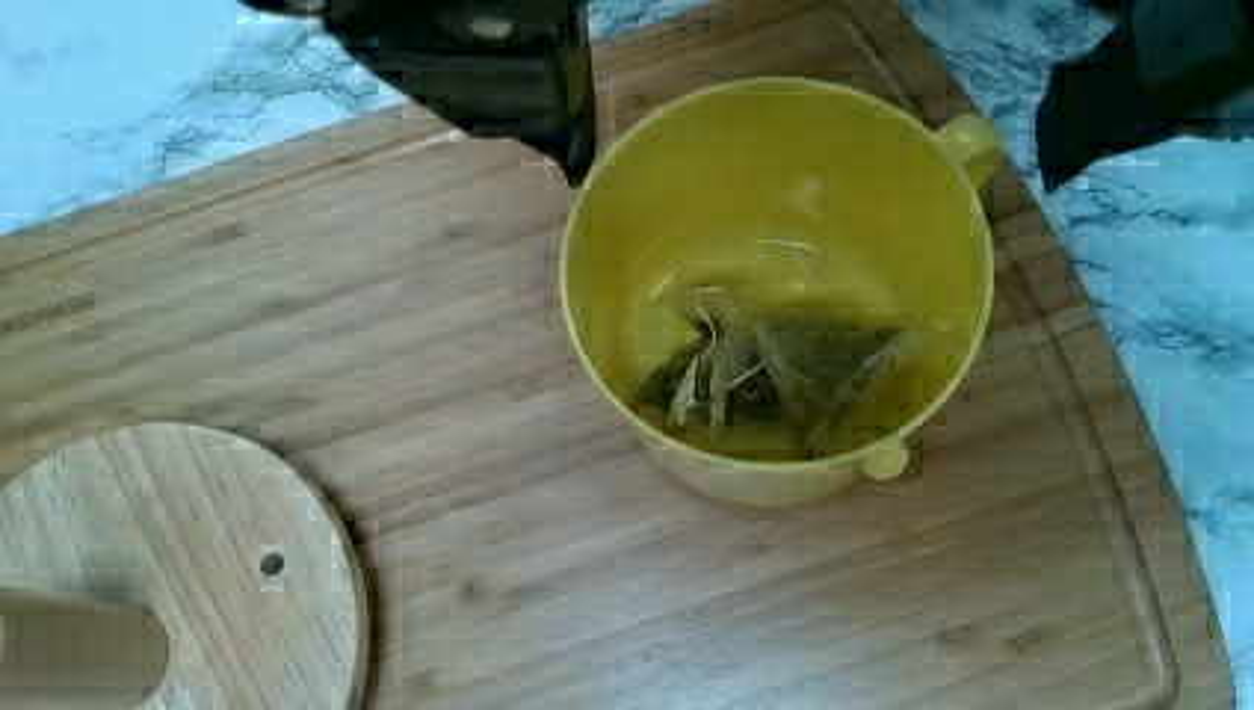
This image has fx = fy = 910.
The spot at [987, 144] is 3.4 inches above the work surface.
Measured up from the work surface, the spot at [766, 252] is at 1.4 inches.
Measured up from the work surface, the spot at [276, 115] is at 0.0 inches.
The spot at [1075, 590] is 0.7 inches above the work surface.
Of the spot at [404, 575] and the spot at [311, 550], the spot at [311, 550] is higher.
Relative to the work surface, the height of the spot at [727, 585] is 0.7 inches.
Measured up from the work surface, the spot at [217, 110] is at 0.0 inches.
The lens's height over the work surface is 12.2 inches.
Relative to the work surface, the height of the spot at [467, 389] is 0.8 inches.
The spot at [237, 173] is 0.8 inches above the work surface.
